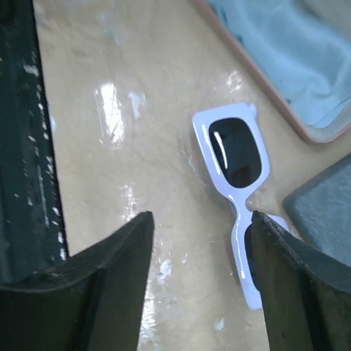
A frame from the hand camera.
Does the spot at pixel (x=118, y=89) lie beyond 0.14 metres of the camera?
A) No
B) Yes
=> B)
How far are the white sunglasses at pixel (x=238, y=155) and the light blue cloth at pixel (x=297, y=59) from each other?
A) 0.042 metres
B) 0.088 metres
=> B)
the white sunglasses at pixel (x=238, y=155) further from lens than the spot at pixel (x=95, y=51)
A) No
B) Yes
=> A)
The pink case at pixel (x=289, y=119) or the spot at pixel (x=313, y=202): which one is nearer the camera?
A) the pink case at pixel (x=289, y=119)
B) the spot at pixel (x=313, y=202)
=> B)
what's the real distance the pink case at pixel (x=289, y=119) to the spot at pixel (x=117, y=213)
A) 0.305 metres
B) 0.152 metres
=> B)
